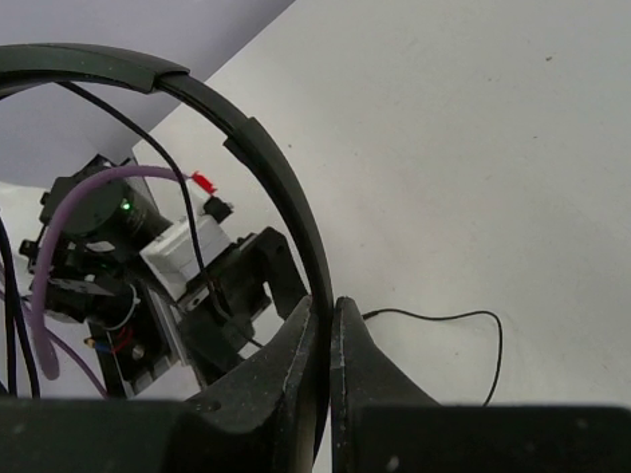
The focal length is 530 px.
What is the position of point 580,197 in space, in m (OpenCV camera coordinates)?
(0.251, -0.037, 0.480)

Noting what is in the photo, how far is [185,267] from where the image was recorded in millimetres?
372

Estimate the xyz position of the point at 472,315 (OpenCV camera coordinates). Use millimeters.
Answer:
(147, 74, 482)

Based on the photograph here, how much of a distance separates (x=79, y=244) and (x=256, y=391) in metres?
0.40

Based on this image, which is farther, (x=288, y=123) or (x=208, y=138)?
(x=208, y=138)

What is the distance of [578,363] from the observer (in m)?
0.42

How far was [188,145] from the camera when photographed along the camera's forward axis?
81.5 cm

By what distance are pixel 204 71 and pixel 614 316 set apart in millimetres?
731

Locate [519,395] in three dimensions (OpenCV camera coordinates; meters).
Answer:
(0.174, 0.136, 0.431)

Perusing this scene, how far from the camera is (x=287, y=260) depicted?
0.41m

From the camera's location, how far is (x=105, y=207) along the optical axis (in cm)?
37.9

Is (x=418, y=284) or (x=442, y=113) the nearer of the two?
(x=418, y=284)

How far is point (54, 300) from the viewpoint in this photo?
1.880 feet

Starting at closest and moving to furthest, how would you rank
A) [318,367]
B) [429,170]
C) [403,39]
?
[318,367], [429,170], [403,39]

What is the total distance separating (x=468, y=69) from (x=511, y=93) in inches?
2.72

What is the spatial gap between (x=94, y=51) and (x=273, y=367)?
0.07 meters

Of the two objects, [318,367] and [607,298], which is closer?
[318,367]

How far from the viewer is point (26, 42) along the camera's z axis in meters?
0.75

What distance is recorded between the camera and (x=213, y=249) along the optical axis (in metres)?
0.38

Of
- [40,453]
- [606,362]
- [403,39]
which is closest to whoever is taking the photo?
[40,453]

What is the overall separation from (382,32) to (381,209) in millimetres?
278

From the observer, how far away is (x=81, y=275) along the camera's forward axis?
1.488ft

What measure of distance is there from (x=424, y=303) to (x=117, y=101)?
0.62 metres
